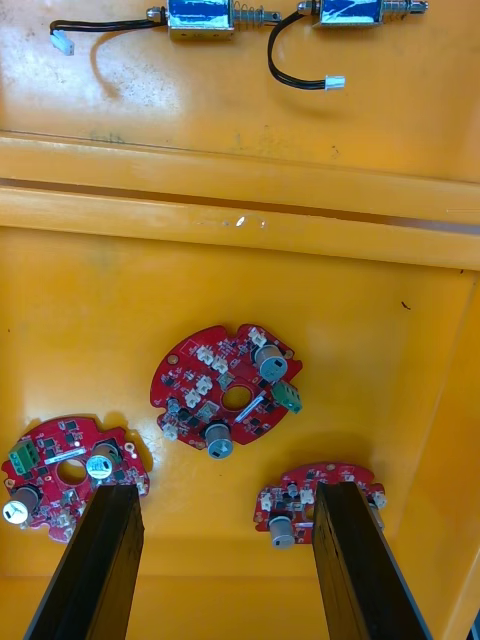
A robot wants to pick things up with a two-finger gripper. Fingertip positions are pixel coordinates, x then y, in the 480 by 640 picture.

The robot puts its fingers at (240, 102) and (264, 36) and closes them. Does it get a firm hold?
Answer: No

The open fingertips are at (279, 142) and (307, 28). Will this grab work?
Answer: Yes

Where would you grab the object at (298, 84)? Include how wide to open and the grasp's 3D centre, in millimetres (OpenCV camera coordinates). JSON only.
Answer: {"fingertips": [[284, 130], [321, 52]], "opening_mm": 38, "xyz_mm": [35, -107, 191]}

